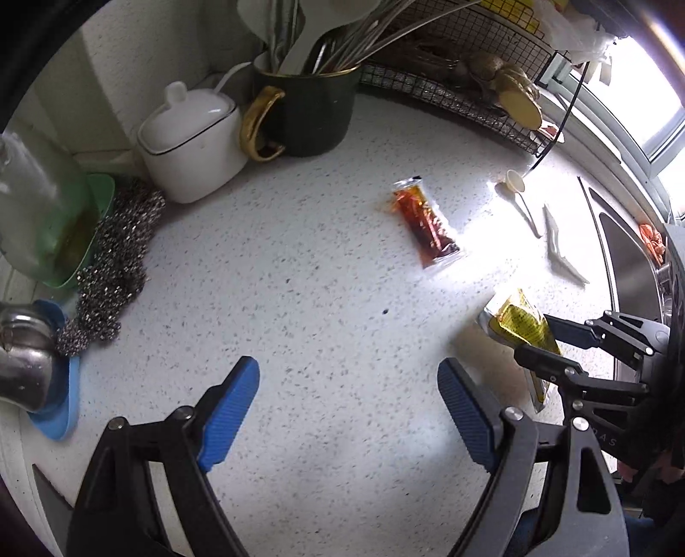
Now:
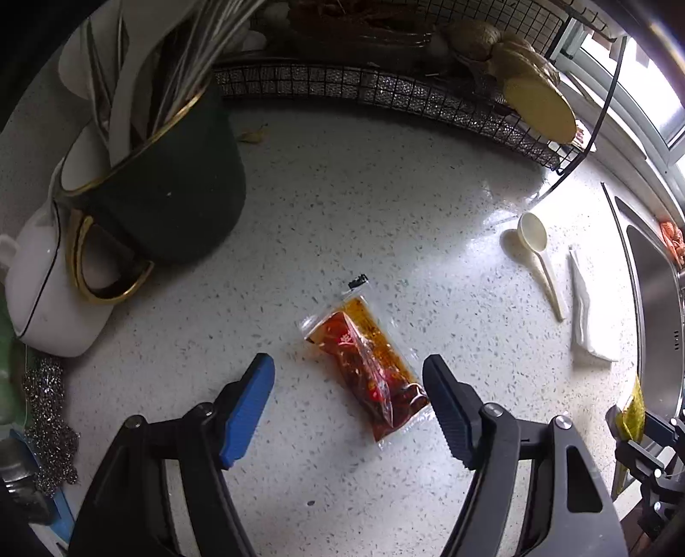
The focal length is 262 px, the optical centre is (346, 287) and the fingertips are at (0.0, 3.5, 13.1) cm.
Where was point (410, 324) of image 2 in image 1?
[444, 207]
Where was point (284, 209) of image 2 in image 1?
[368, 142]
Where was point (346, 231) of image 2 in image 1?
[406, 158]
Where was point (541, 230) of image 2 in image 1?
[521, 183]
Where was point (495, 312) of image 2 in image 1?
[492, 217]
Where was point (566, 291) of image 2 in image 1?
[542, 224]
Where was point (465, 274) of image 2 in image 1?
[473, 193]
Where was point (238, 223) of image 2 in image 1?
[341, 143]
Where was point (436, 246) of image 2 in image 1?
[456, 176]
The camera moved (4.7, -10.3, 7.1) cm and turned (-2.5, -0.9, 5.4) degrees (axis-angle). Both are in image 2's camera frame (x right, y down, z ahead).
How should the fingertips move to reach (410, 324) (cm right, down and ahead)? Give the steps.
Match in image 1: (444, 207)
Lens distortion: too large to triangulate
Depth ≈ 13.1 cm
Right of the camera = (x − centre x) × depth / focal length = (410 − 346) × 13.1 / 262 = 3.2 cm
Down from the camera = (y − centre y) × depth / focal length = (324 − 287) × 13.1 / 262 = 1.8 cm
Offset = (right, down, depth) − fingertips = (3.2, 1.8, 13.1) − (0.0, 3.5, 13.1) = (3.2, -1.7, 0.0) cm
Would closing now pinch that exact spot? maybe
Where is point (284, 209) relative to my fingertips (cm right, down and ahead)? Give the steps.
Match in image 1: (368, 142)
Lens distortion: too large to triangulate
Depth ≈ 14.3 cm
Right of the camera ≈ -3.6 cm
Down from the camera ≈ -4.5 cm
Offset = (right, down, depth) − fingertips = (-3.6, -4.5, 14.3) − (0.0, 3.5, 13.1) = (-3.6, -8.0, 1.2) cm
Would closing now pinch that exact spot? no
